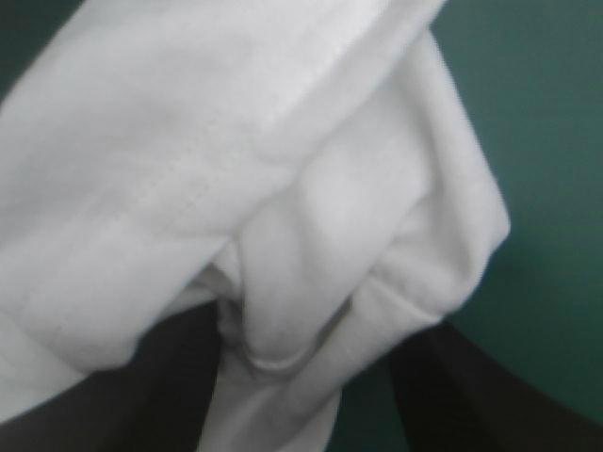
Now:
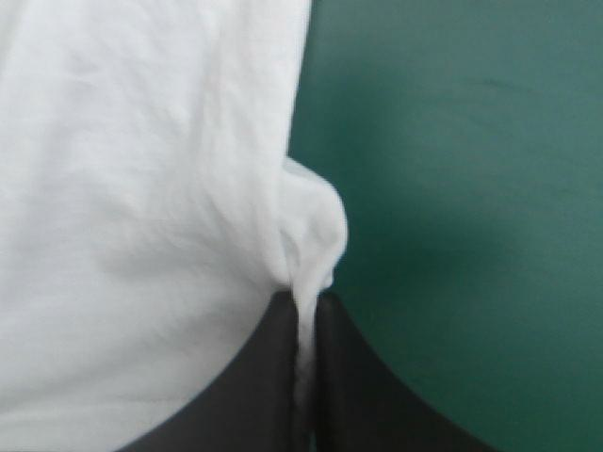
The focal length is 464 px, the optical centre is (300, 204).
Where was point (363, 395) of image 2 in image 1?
on the gripper
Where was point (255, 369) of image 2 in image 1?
on the gripper
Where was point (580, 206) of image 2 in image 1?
out of view
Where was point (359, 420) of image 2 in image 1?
on the gripper
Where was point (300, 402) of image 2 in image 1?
on the gripper
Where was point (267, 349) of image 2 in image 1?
on the gripper
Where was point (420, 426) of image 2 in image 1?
on the gripper
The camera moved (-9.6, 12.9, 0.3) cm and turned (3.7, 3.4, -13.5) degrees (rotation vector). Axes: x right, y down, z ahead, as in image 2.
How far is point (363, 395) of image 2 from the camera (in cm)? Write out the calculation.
Same point in image 1: it moves with the camera, so can't triangulate
Depth by eye ≈ 7.4 cm
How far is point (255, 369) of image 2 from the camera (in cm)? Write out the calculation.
Same point in image 1: it moves with the camera, so can't triangulate
Depth by eye ≈ 8.2 cm
